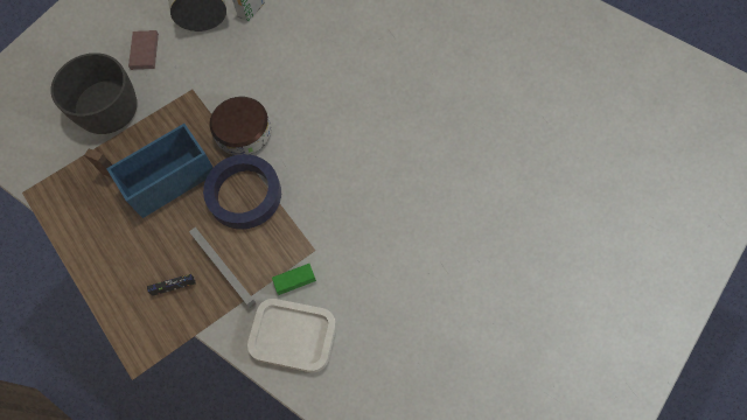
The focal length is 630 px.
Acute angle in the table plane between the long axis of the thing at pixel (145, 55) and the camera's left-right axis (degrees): 87°
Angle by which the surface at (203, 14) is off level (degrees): 90°
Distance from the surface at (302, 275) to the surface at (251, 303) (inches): 3 inches
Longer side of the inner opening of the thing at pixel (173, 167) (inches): 4 inches
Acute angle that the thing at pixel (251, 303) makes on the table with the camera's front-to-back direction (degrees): 38°
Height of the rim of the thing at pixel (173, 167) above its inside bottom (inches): 2 inches
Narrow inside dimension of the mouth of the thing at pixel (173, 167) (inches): 2 inches
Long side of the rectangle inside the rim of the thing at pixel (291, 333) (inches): 3 inches
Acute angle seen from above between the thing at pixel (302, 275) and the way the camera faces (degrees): 71°
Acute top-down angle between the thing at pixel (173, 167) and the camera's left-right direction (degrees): 35°
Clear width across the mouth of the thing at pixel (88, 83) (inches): 4 inches
